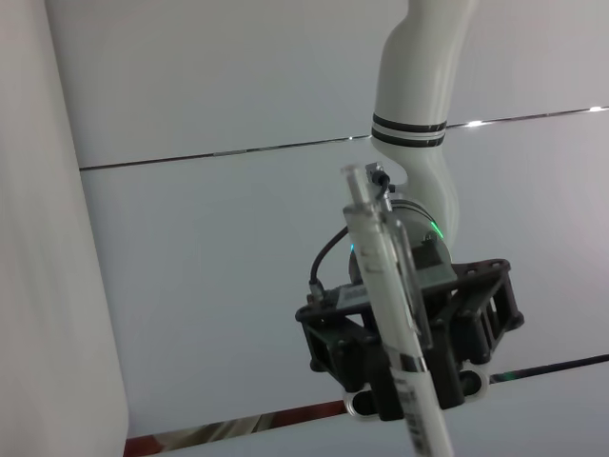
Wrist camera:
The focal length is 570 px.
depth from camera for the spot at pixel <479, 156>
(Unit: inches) 33.0 in.
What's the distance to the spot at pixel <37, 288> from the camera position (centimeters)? 54.6 cm.
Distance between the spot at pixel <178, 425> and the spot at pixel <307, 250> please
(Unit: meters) 0.330 m.
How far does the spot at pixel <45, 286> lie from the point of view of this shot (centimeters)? 57.0 cm.
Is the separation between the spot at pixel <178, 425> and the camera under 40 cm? No.
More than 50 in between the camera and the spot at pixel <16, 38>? No.
